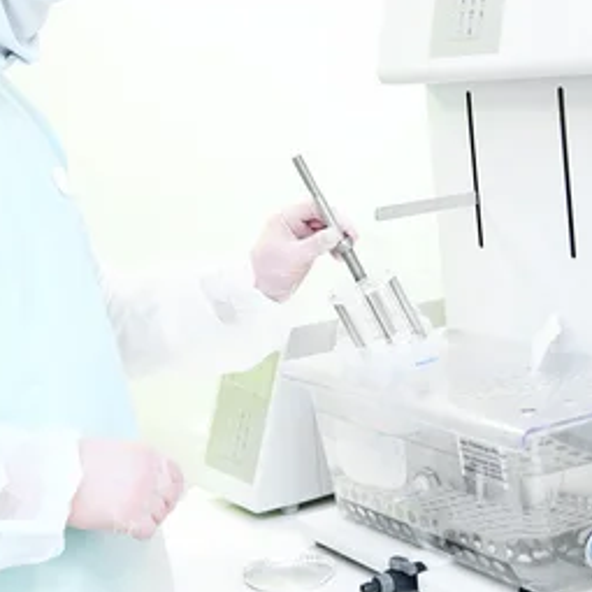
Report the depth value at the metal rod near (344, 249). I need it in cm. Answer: 195
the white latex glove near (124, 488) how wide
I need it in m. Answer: 0.08
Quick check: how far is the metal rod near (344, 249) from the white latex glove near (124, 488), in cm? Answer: 44
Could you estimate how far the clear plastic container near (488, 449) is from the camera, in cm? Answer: 182
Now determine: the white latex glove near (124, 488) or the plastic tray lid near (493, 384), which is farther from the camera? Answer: plastic tray lid
